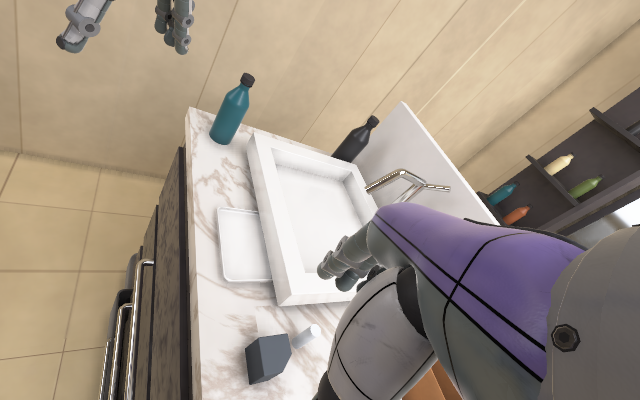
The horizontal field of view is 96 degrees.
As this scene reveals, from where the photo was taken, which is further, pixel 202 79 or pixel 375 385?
pixel 202 79

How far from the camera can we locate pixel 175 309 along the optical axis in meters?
0.546

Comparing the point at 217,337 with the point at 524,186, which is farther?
the point at 524,186

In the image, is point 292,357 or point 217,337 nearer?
point 217,337

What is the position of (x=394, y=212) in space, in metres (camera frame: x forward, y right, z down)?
(0.118, 0.031, 0.005)

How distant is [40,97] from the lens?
3.766 feet

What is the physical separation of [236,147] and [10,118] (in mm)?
1155

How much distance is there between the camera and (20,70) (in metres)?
1.060

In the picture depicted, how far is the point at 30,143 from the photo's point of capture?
1278mm

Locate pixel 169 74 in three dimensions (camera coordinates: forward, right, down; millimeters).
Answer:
(1219, -637, -531)

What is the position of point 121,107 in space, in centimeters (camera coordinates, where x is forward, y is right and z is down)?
(126.9, -87.4, -40.7)

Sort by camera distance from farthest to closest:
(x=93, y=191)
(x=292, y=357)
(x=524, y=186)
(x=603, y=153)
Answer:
(x=524, y=186) > (x=603, y=153) > (x=93, y=191) > (x=292, y=357)

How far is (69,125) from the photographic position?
1.265 metres

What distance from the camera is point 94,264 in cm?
119.2

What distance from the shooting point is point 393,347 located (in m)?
0.081

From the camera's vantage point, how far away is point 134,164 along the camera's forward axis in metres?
1.518

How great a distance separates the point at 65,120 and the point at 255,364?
1432 millimetres

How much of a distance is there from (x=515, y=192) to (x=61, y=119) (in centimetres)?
261.9

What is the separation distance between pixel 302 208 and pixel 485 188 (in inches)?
81.61

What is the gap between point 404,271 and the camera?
9.0 cm

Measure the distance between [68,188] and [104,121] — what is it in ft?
1.163

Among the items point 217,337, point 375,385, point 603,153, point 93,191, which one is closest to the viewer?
point 375,385

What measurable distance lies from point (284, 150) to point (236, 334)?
0.447 m
